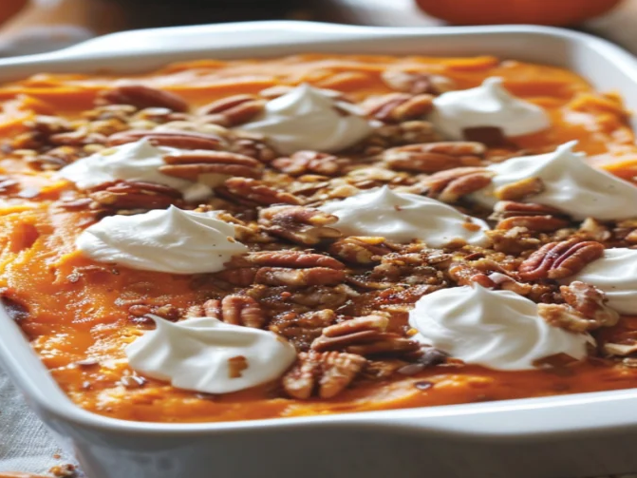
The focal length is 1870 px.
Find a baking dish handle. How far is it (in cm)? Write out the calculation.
Location: (209, 38)
Opposite edges: (58, 52), (384, 28)
Span in pixels = sqrt((384 - 58)**2 + (52 - 28)**2) = 327 px
True span ~ 12.1 cm
Depth = focal length * true span / span in pixels = 1870 * 12.1 / 327 = 69.2 cm
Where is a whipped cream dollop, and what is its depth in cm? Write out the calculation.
Location: (491, 328)
Opposite edges: (411, 312), (585, 349)
Span in pixels = sqrt((585 - 411)**2 + (349 - 312)**2) = 178 px
True span ~ 4.7 cm
Depth = focal length * true span / span in pixels = 1870 * 4.7 / 178 = 49.4 cm
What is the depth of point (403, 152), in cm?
60.9
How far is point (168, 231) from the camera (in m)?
0.54
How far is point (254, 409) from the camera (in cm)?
47.8
